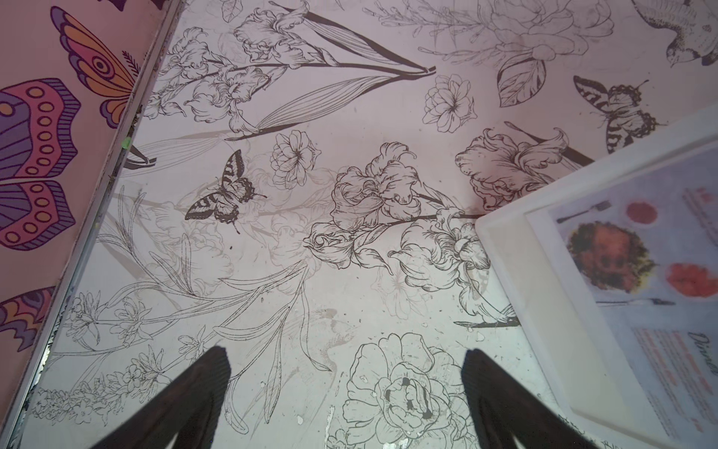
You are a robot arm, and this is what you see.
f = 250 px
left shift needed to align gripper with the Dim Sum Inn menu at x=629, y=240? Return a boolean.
False
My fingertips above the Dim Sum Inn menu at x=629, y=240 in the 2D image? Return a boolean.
False.
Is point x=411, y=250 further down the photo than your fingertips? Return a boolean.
False.
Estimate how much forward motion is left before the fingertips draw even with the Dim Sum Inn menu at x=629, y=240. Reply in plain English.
The Dim Sum Inn menu at x=629, y=240: 0.054 metres.
